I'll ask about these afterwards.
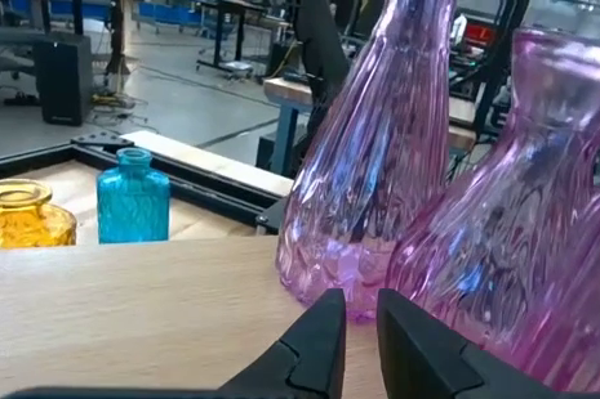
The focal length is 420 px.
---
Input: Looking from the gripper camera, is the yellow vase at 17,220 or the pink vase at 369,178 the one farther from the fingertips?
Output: The yellow vase
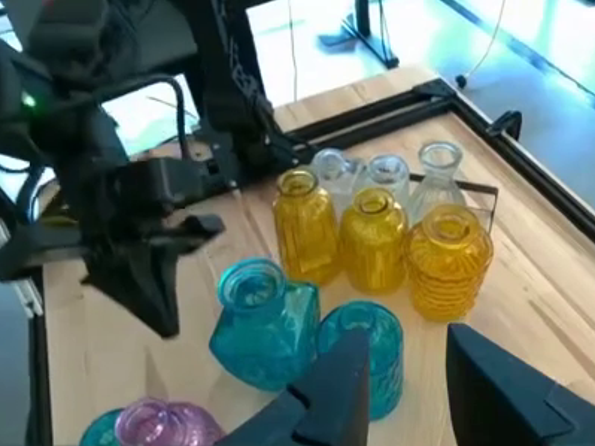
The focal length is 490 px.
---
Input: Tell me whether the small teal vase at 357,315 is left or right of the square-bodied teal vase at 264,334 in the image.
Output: Right
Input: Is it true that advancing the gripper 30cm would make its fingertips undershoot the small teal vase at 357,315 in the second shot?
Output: No
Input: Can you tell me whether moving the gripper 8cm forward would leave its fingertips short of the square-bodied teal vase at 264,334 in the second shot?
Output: Yes
